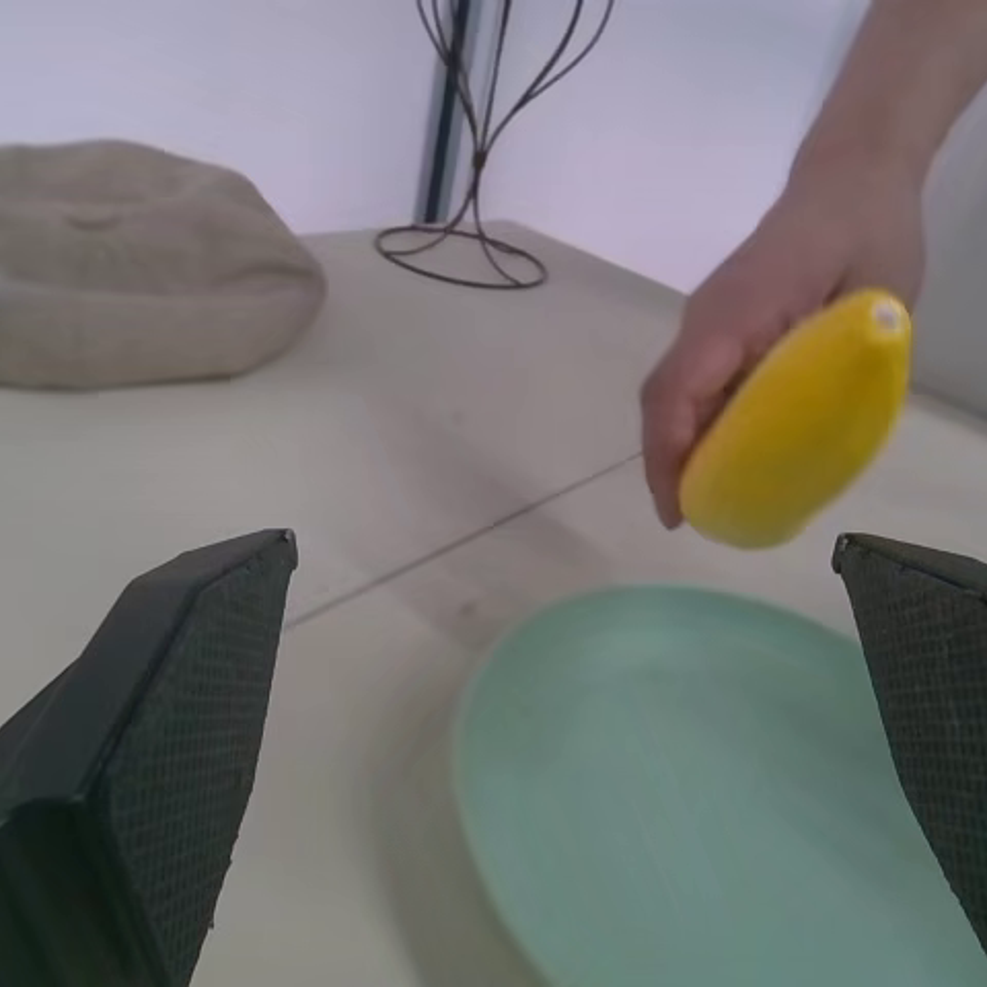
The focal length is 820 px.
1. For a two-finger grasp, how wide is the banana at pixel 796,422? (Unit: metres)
0.039 metres wide.
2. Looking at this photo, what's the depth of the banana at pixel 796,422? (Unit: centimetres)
It's roughly 20.9 centimetres from the lens.
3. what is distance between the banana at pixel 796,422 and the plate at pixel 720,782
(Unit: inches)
Approximately 4.9 inches.
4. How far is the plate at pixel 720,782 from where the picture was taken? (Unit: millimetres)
That's 264 millimetres.
